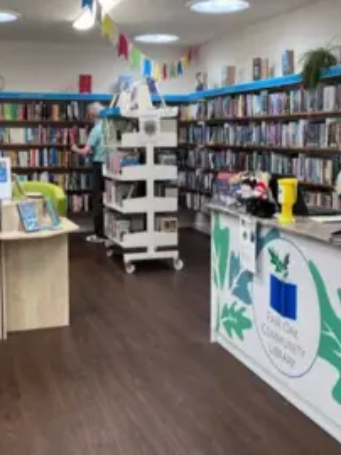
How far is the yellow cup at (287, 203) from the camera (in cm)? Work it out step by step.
Edge pixels: (287, 177), (287, 223)
Real span ≈ 24.4 cm
Apparent span = 223 - 177 = 46 px
Focal length ≈ 630 px
Depth = focal length × real span / apparent span = 630 × 24.4 / 46 = 334.2 cm
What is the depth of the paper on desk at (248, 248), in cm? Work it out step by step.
Edge pixels: (247, 216), (247, 271)
Real span ≈ 31.2 cm
Apparent span = 271 - 216 = 55 px
Depth = focal length × real span / apparent span = 630 × 31.2 / 55 = 357.4 cm
